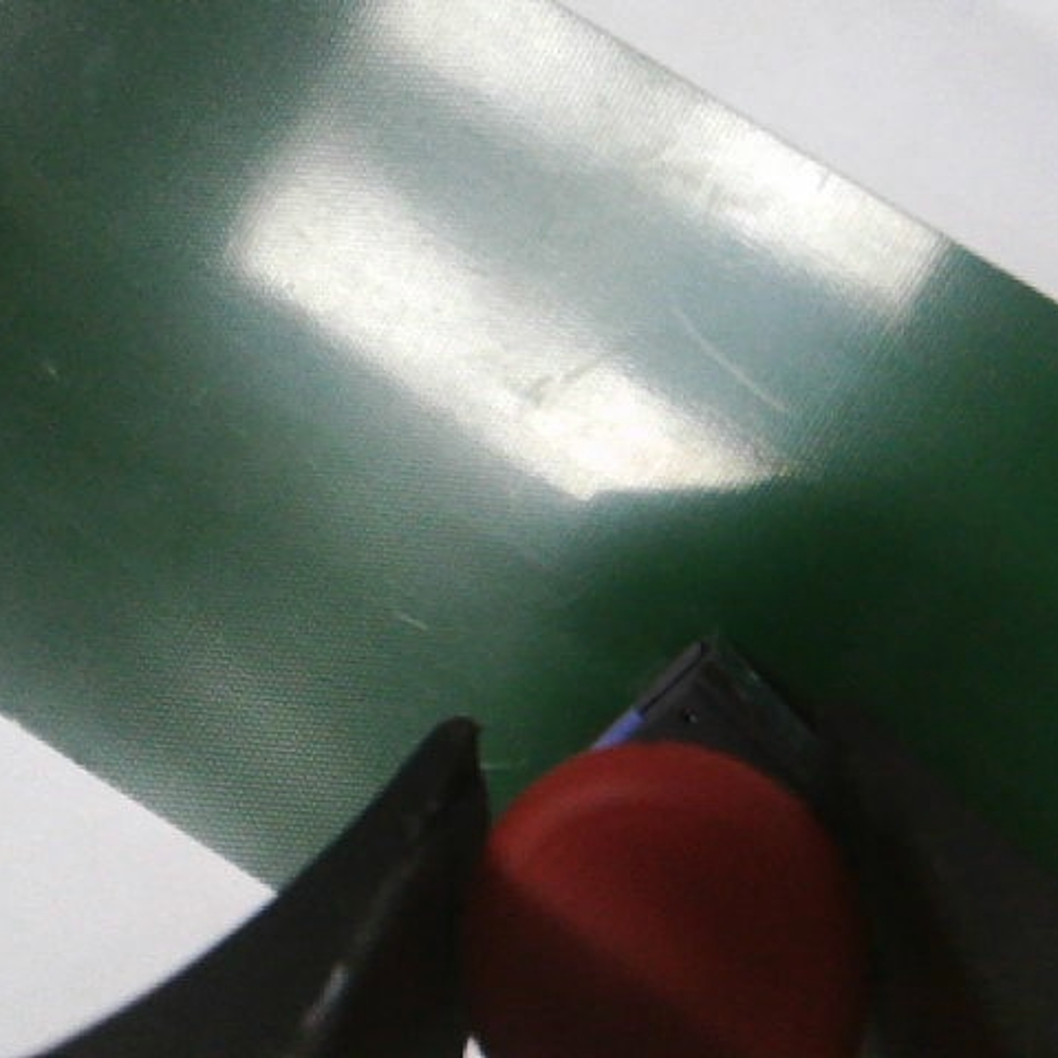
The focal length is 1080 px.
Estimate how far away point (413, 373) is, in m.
0.175
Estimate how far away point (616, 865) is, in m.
0.092
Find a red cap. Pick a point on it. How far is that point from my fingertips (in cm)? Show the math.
Where the fingertips would meet: pixel (661, 798), depth ≈ 11.7 cm
Red cap: pixel (664, 904), depth ≈ 9.1 cm
Forward = object depth − fingertip depth = 9.1 − 11.7 = -2.6 cm
Right of the fingertips ≈ 0.0 cm
Down from the fingertips ≈ 0.2 cm
Straight-line distance = √(forward² + right² + down²) = √((-2.6)² + 0.0² + 0.2²) = 2.6 cm
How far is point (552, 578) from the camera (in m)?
0.176
